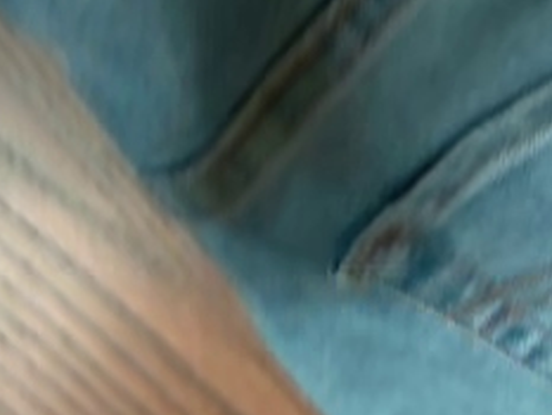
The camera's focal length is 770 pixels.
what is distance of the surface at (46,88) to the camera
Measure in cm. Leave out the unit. 16.3
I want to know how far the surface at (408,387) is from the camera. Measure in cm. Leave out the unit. 17.6
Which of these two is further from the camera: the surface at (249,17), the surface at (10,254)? surface at (10,254)
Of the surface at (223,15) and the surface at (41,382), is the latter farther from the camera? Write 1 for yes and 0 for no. 1
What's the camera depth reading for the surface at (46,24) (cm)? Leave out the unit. 15.6
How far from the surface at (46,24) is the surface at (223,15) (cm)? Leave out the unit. 3.5
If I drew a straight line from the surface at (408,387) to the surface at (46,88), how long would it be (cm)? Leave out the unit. 10.2
